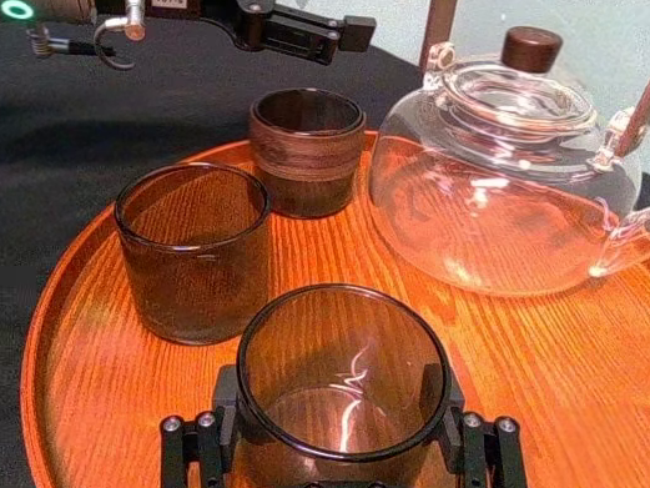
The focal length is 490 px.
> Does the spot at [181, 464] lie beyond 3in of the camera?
Yes
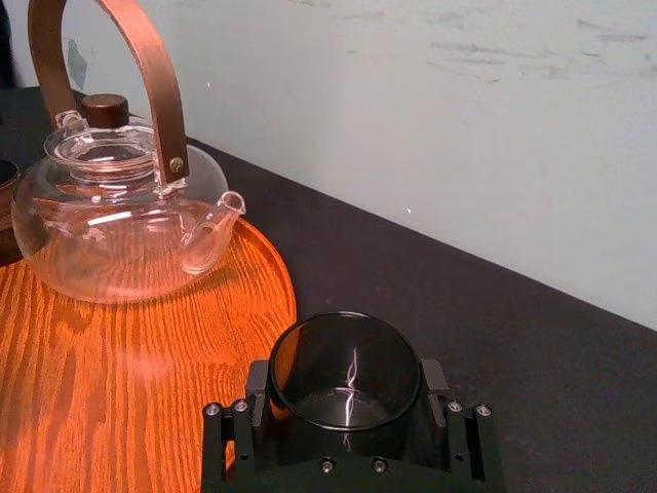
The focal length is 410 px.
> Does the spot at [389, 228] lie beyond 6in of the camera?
Yes
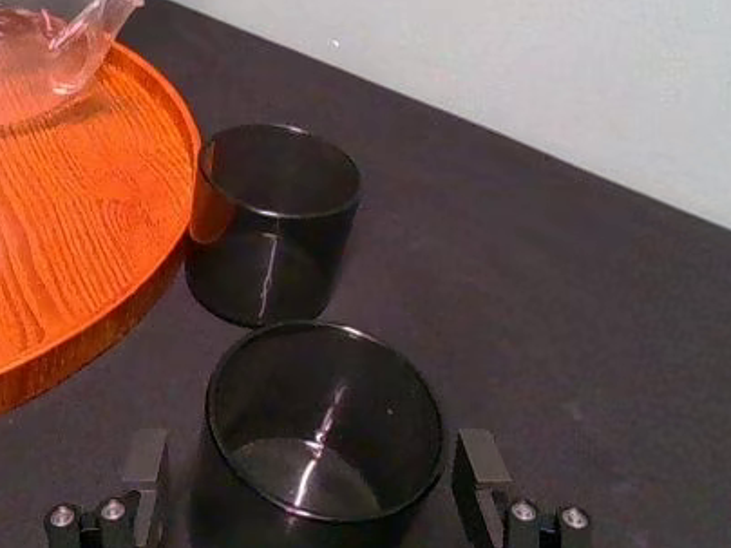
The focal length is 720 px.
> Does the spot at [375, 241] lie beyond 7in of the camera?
Yes
